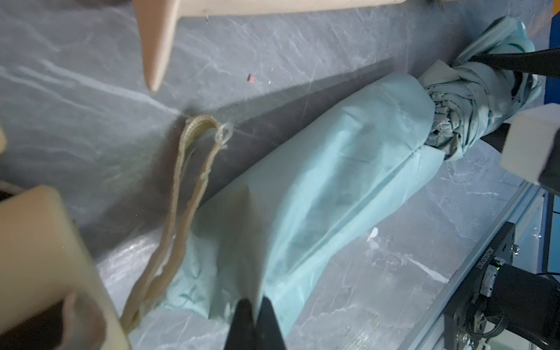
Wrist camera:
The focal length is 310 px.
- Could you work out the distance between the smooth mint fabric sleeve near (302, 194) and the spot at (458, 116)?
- Looks like 134 mm.
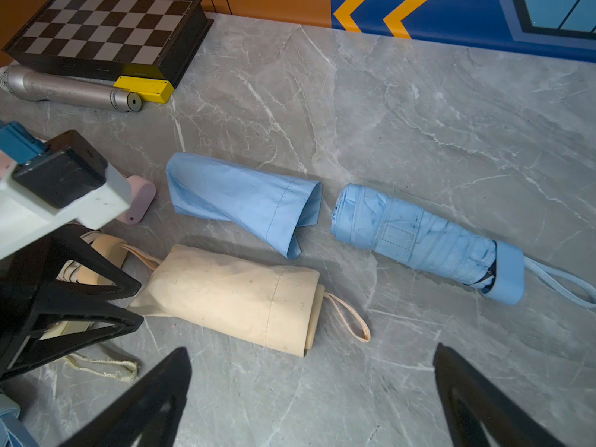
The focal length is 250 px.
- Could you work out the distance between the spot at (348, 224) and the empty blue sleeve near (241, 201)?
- Looks like 113 mm.
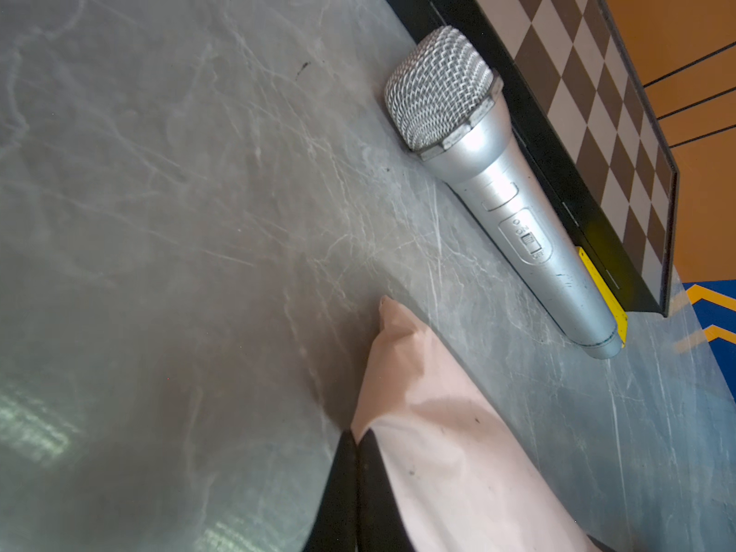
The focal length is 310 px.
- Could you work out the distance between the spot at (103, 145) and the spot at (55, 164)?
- Looks like 14 mm.
